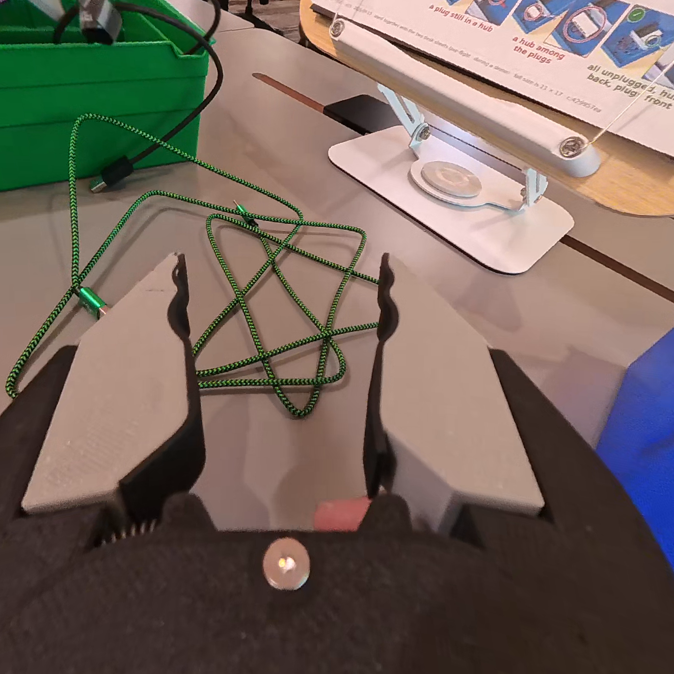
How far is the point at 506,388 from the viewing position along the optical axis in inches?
3.43

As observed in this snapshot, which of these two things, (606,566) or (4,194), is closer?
(606,566)

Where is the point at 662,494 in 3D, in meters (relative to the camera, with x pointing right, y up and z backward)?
(0.110, -0.052, -0.162)

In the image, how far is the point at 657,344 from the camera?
0.935ft

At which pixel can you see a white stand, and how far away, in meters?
[451, 198], 0.388 meters

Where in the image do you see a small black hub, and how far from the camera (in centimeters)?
[99,17], 19.5 centimeters

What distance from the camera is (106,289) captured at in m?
0.23

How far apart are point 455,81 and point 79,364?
0.903 feet

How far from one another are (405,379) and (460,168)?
409 mm

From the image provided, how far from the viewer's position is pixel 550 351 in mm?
304

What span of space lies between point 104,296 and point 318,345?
0.14m

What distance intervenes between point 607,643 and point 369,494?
13.0 cm

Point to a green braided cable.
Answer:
[298, 412]

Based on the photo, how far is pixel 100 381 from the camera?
0.249ft

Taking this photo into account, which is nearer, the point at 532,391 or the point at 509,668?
the point at 509,668

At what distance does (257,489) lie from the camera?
7.56 inches

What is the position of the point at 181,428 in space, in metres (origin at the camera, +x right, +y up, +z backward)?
(-0.029, -0.016, -0.070)

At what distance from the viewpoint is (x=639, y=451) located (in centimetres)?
20.3

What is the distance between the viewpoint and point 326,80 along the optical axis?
0.53m

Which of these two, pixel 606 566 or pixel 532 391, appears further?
pixel 532 391
